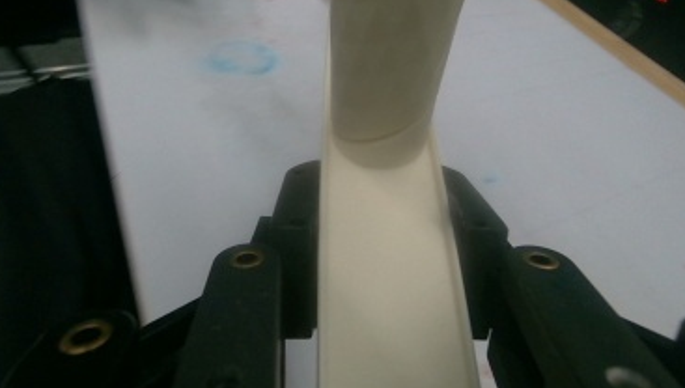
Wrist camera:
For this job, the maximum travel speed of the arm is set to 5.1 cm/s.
Q: does pixel (241, 150) sit further than 10 centimeters away from the lens
Return a boolean.
A: True
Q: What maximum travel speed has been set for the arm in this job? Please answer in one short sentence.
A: The maximum travel speed of the arm is 5.1 cm/s.
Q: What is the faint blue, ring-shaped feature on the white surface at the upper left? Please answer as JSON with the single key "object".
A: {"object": "stain"}
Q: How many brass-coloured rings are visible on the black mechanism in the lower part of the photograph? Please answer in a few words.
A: Three brass-coloured rings
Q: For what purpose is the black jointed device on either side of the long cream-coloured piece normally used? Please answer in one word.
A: Grasping
